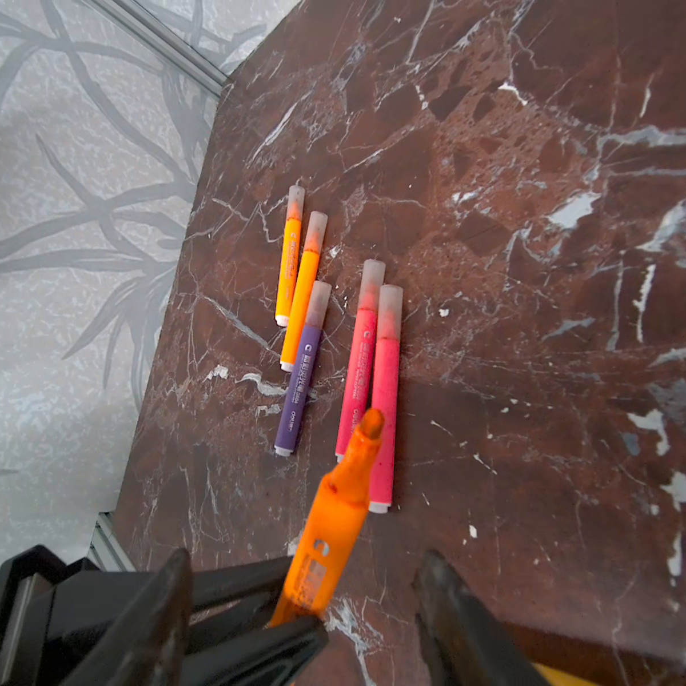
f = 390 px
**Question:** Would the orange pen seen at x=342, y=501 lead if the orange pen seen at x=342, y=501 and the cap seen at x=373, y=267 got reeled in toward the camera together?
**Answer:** Yes

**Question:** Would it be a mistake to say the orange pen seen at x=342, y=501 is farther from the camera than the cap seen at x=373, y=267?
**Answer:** Yes

